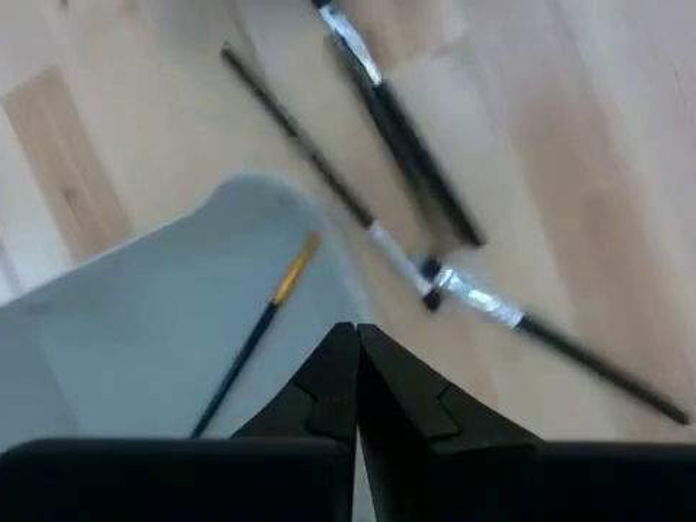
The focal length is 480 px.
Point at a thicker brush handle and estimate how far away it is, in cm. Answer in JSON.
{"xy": [533, 325], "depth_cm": 20.8}
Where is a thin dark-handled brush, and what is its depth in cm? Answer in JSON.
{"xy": [300, 261], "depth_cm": 22.6}
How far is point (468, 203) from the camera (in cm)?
20.9
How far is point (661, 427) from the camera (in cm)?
21.0
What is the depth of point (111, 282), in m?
0.242
